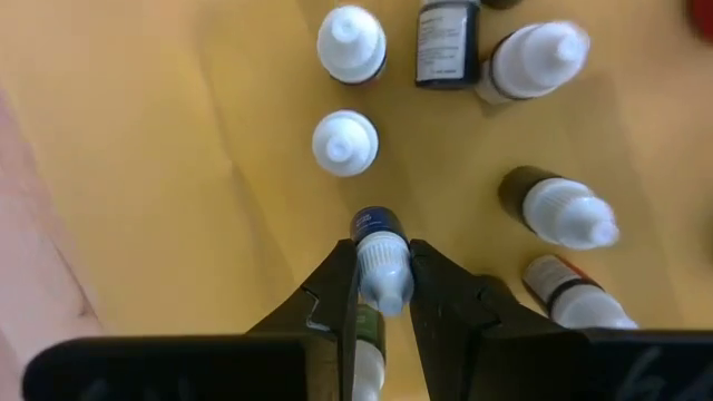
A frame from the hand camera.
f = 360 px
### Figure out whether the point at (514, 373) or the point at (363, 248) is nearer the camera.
point at (514, 373)

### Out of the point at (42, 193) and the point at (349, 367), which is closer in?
point at (349, 367)

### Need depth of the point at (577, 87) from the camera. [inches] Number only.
4.8

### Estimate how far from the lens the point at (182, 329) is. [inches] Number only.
6.0

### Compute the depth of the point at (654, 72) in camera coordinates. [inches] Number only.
4.7

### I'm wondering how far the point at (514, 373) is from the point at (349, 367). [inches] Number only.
1.0

